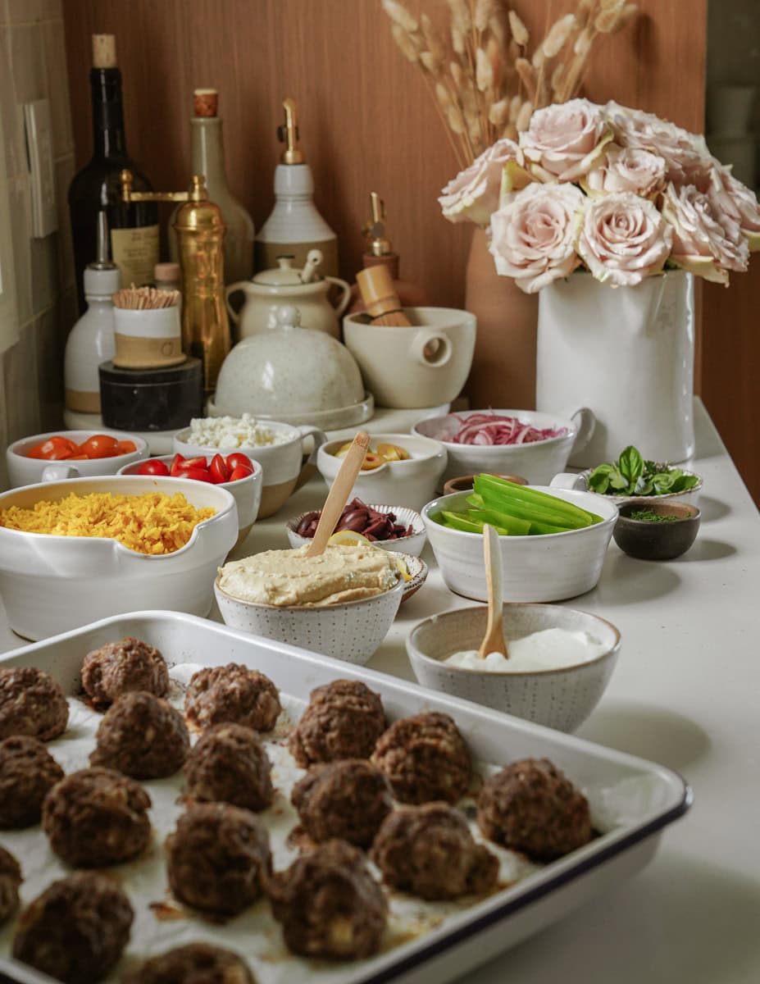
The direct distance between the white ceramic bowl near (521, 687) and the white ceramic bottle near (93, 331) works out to 0.6 m.
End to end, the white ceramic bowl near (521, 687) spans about 0.1 m.
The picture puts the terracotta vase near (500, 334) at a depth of 1.7 m.
